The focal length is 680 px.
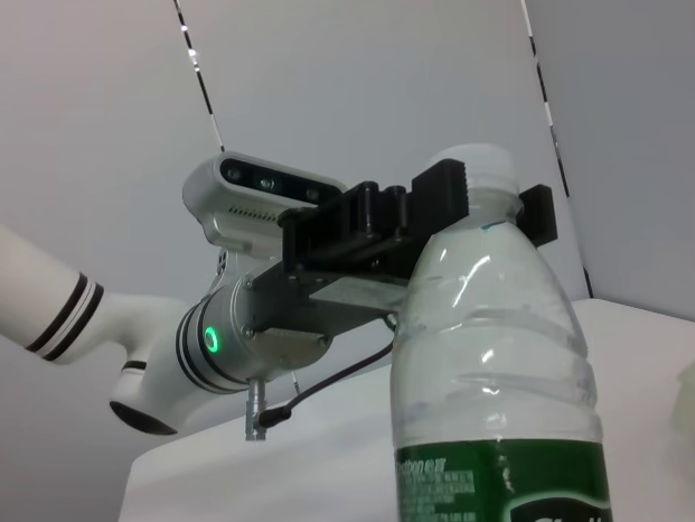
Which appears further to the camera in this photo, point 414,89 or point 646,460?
point 414,89

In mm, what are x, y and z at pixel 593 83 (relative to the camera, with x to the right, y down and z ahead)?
(275, -198, 762)

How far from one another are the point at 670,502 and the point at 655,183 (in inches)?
15.27

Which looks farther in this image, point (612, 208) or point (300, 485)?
point (612, 208)

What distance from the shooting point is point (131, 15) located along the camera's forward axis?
748 millimetres

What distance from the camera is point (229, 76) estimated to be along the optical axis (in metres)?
0.78

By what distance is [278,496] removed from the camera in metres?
0.58

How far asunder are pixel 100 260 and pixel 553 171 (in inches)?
22.20

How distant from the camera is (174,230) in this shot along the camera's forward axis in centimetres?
78.5

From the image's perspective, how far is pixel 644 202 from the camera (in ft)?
2.44

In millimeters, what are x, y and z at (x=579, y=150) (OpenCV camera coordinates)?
(283, -135, 832)

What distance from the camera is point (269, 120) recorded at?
0.79 m

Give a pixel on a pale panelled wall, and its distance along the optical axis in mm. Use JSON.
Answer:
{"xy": [355, 91], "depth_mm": 811}

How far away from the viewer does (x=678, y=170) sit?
0.67m

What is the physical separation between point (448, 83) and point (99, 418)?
57.3cm

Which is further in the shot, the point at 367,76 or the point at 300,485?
the point at 367,76

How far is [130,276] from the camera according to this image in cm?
78.0

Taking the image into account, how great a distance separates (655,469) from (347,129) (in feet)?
1.66
